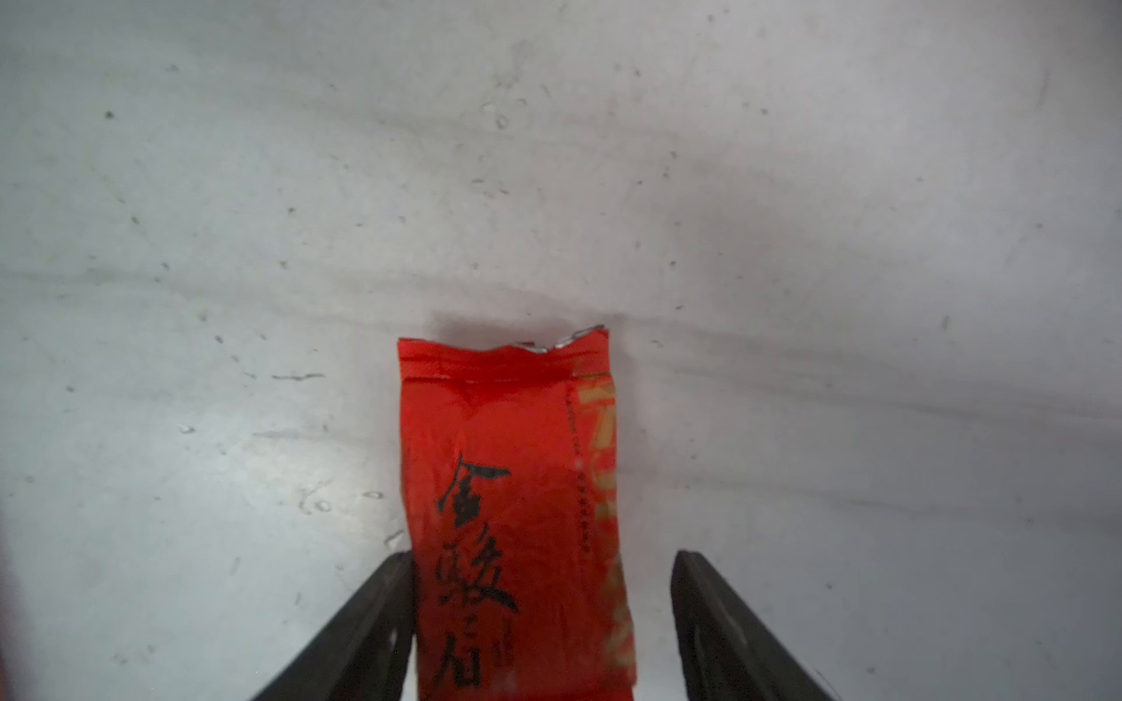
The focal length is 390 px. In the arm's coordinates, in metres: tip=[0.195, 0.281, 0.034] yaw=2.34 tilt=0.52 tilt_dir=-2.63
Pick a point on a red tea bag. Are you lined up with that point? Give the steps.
Red tea bag: at (504, 461)
Going straight down, the gripper lands at: (548, 574)
Gap right in the image ≈ -0.010 m
Gap up in the image ≈ 0.027 m
Image right, in the arm's axes = (cos(yaw), sin(yaw)) = (cos(2.34), sin(2.34)) = (-0.696, 0.718)
Image up, in the arm's axes = (-sin(yaw), cos(yaw)) = (-0.718, -0.696)
Move = gap right · image right + gap up · image up = -0.010 · (-0.696, 0.718) + 0.027 · (-0.718, -0.696) = (-0.012, -0.026) m
Goal = tip + move = (0.195, 0.281) + (-0.012, -0.026) = (0.183, 0.255) m
Length of the move = √((-0.012)² + (-0.026)²) = 0.029 m
Lined up (within 0.02 m)? 0.029 ≥ 0.02, so no
